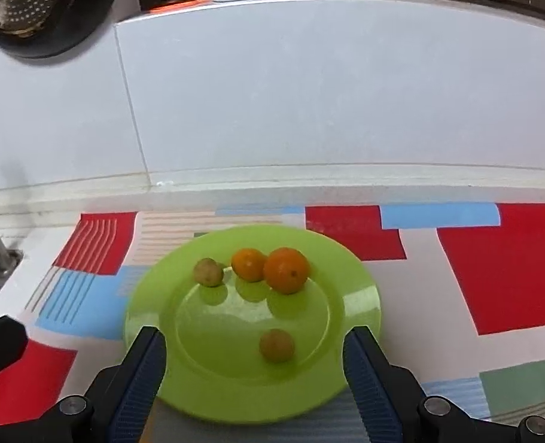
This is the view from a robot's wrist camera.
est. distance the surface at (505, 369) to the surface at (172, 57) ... 42.4 cm
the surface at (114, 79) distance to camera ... 35.6 cm
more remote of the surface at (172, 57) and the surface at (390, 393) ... The surface at (172, 57)
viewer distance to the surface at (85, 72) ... 34.9 cm
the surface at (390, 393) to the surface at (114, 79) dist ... 39.5 cm
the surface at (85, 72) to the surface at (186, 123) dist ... 13.4 cm
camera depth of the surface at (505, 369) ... 23.9 cm
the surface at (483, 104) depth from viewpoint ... 34.9 cm
